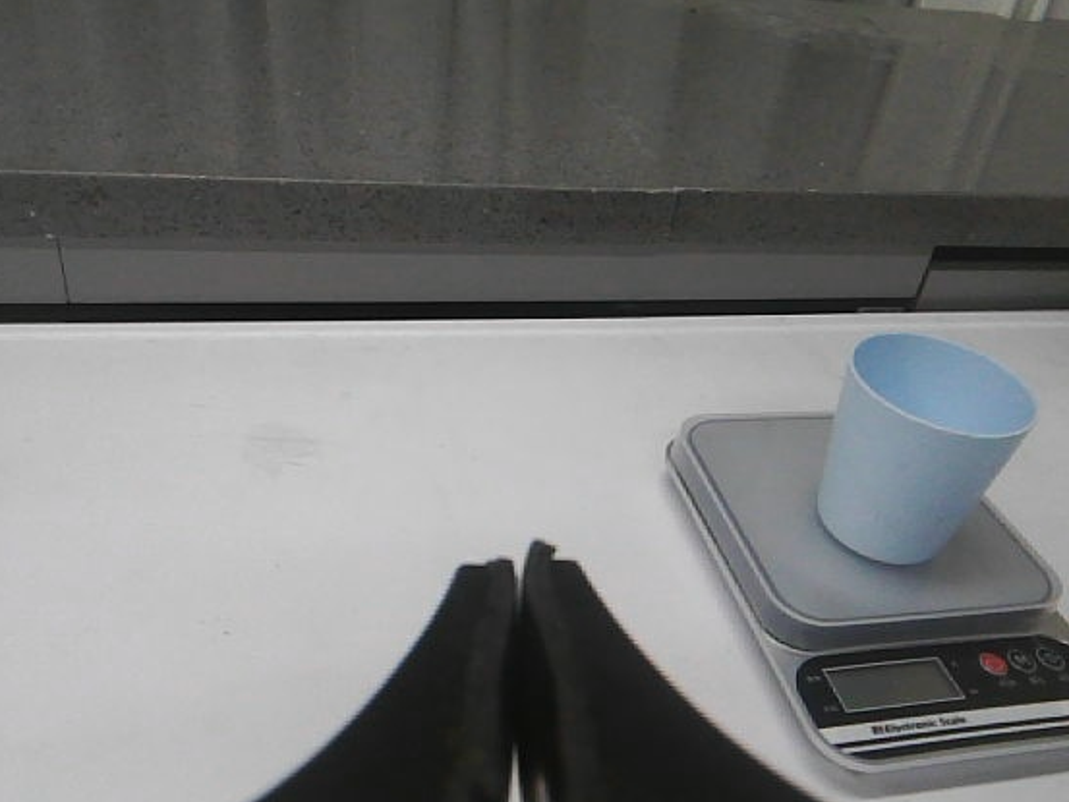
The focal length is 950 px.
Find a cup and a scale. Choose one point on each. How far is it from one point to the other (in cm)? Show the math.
Cup: pixel (903, 482), depth: about 39.4 cm
Scale: pixel (946, 659), depth: about 40.5 cm
Offset in the image plane: about 7.9 cm
Depth offset = 40.5 - 39.4 = 1.1 cm
Distance = sqrt(offset in the image plane^2 + depth offset^2) = sqrt(7.9^2 + 1.1^2) = 8.0 cm
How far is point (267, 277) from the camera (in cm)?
60.2
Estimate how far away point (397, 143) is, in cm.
61.9
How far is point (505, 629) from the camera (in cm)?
10.6
